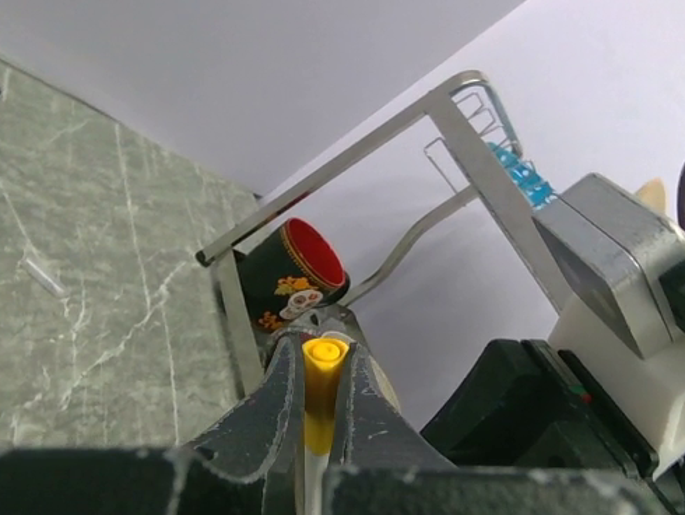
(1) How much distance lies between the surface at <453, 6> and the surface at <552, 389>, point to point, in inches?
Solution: Measured point to point, the surface at <453, 6> and the surface at <552, 389> are 32.8 inches apart.
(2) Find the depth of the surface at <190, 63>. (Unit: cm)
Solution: The surface at <190, 63> is at a depth of 74.9 centimetres.
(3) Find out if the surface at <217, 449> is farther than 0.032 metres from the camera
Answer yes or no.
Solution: yes
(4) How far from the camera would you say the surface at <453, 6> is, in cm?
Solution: The range from the camera to the surface at <453, 6> is 87.1 centimetres.
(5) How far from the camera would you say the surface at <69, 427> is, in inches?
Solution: In camera coordinates, the surface at <69, 427> has a depth of 15.6 inches.
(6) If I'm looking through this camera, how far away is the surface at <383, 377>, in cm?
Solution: From the lens, the surface at <383, 377> is about 67.4 centimetres away.
